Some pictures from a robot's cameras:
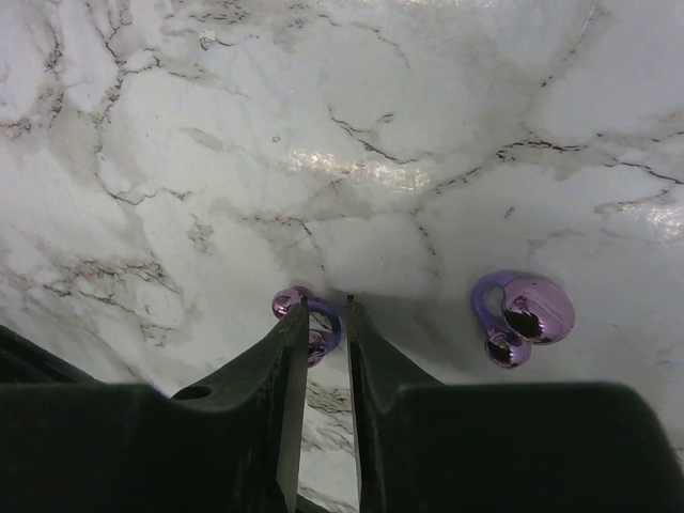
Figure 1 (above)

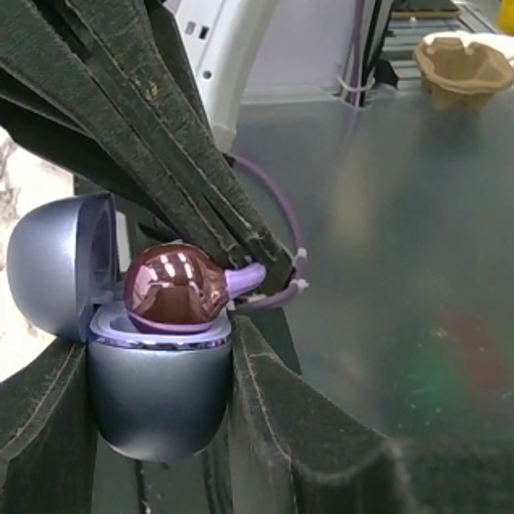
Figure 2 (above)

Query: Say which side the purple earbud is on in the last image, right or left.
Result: Left
